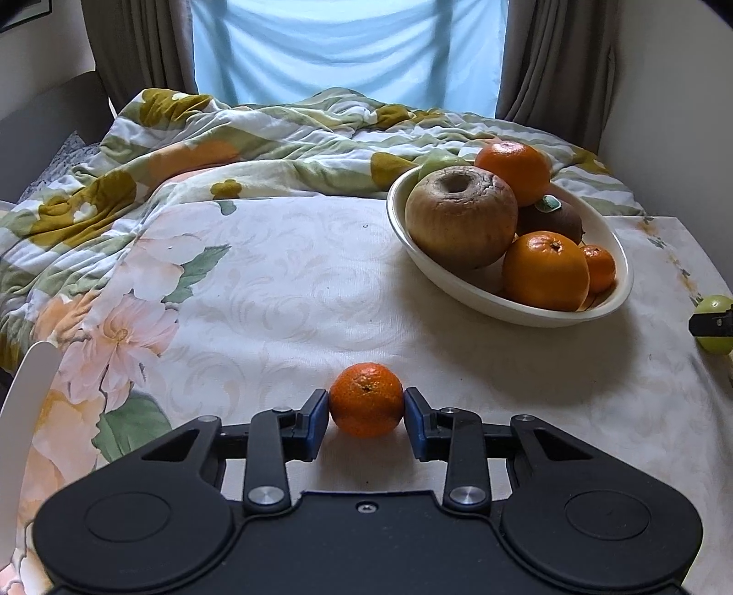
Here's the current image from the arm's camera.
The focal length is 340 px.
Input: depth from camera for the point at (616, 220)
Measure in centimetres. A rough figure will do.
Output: 32
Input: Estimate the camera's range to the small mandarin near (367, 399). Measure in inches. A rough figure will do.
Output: 5
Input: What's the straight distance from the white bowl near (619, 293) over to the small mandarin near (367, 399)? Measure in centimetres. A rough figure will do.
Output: 18
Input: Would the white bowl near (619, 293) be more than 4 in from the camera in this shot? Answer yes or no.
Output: yes
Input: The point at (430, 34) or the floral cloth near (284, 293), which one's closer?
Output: floral cloth near (284, 293)
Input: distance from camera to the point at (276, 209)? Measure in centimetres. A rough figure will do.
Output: 29
